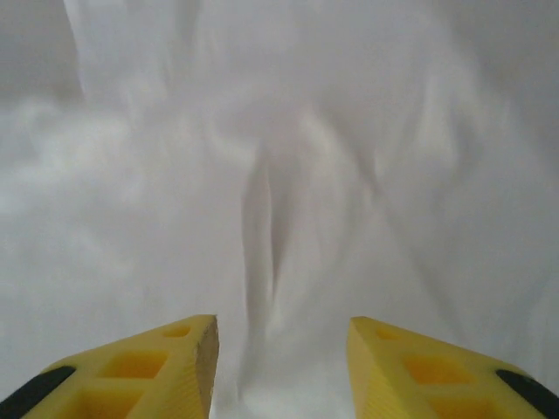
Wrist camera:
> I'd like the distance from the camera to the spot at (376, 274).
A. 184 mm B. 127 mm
A
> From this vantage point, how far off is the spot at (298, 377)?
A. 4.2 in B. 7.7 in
B
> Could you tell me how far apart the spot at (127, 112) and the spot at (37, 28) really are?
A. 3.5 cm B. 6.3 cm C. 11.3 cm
C
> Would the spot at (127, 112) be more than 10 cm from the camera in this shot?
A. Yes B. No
A
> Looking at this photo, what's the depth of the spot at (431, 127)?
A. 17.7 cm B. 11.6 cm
A
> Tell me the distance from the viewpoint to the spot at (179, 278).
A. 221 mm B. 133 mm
A
